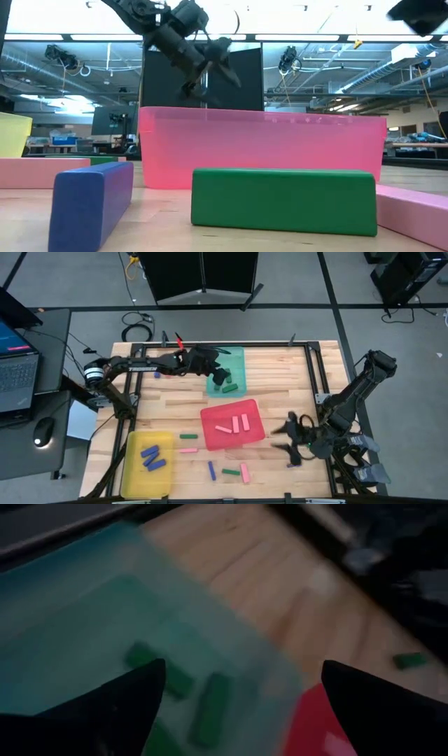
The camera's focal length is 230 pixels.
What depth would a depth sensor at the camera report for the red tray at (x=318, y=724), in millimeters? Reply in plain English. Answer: 295 mm.
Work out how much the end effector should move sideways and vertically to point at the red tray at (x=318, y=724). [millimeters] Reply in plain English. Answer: Translate 111 mm right and 159 mm down.
